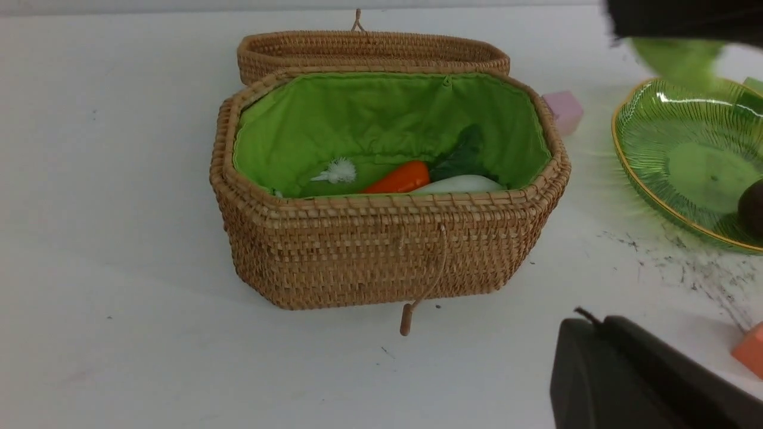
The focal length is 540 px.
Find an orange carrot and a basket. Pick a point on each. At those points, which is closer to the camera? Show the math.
Orange carrot: pixel (399, 178), depth ≈ 48.7 cm
Basket: pixel (387, 250), depth ≈ 37.2 cm
Compare the depths: 37.2 < 48.7
Answer: basket
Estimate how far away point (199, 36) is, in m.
0.675
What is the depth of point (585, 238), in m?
0.533
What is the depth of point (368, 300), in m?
0.423
